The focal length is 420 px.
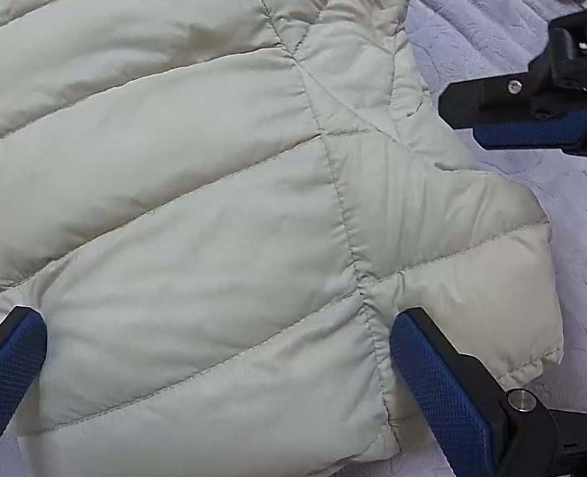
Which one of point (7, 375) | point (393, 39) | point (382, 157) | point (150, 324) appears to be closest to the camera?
point (7, 375)

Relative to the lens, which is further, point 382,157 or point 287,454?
point 382,157

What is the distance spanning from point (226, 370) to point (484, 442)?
0.07 metres

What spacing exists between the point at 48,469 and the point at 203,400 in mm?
57

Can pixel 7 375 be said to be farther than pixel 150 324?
No

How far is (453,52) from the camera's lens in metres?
0.31

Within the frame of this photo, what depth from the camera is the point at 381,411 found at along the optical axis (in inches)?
4.51

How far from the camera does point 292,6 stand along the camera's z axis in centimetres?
14.2

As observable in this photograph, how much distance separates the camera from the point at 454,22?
323 millimetres

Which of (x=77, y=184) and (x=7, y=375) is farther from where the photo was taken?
(x=77, y=184)

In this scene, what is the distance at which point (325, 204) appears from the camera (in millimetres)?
118

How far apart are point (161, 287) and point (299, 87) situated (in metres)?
0.08

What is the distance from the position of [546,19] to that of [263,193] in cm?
47.5

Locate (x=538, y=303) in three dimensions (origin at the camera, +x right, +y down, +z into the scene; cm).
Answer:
(8.1, 2.3, 11.9)

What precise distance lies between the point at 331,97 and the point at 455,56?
233 mm

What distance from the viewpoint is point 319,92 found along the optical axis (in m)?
0.13

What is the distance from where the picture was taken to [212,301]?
0.10 m

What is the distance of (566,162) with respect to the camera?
29.7 cm

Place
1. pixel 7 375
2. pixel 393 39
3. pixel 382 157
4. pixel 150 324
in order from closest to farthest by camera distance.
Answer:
pixel 7 375
pixel 150 324
pixel 382 157
pixel 393 39

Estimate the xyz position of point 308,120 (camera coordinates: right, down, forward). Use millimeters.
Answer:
(5, -36, 127)

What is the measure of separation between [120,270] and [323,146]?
0.225ft

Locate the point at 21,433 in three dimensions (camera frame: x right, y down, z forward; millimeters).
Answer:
(-79, 63, 99)

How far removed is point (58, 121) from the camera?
109 millimetres
